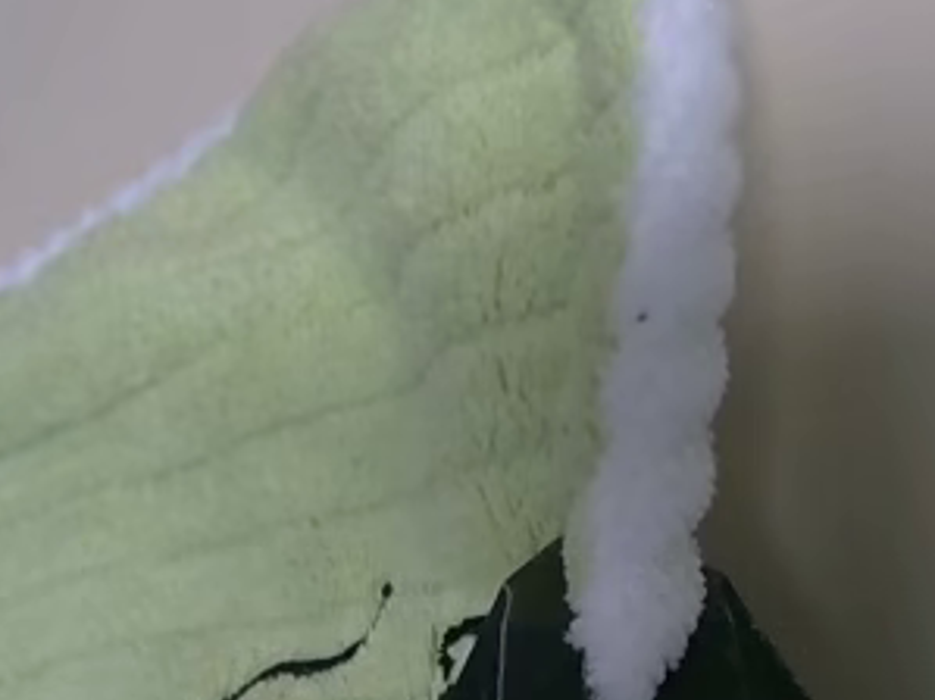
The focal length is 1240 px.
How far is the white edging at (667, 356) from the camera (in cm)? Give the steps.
Real size: about 1.1 cm
Edge pixels: (610, 350), (725, 363)
Size in the image = sqrt((725 - 610)^2 + (363 - 350)^2) = 116 px
Distance = focal length * real size / size in the image = 1240 * 1.1 / 116 = 11.8 cm
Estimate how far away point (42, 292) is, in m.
0.190
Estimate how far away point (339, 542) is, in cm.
15.2
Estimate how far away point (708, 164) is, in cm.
12.6
